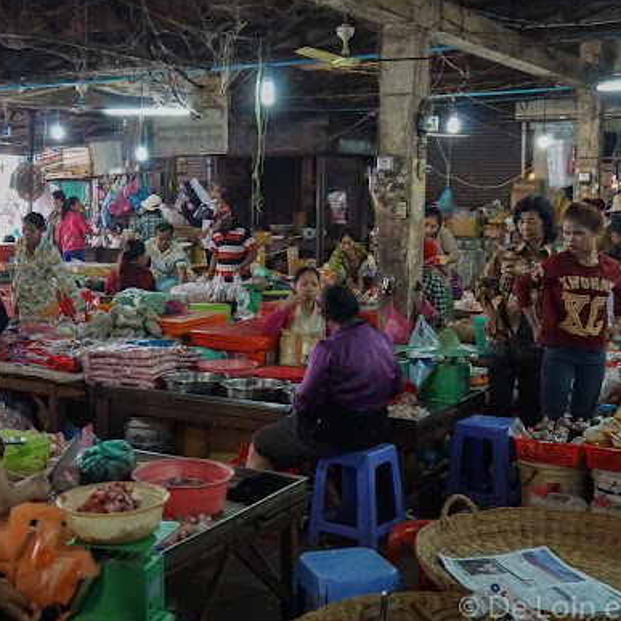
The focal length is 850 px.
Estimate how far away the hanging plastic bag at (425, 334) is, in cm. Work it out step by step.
Edges: (421, 315), (421, 348)
True size ≈ 27.0 cm
Size in the image = 348 - 315 = 33 px
Distance from the camera = focal length × true size / size in the image = 850 × 27.0 / 33 = 695.5 cm
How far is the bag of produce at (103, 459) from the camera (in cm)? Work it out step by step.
Edges: (76, 462), (137, 462)
True size ≈ 27.3 cm
Size in the image = 137 - 76 = 61 px
Distance from the camera = focal length × true size / size in the image = 850 × 27.3 / 61 = 380.4 cm
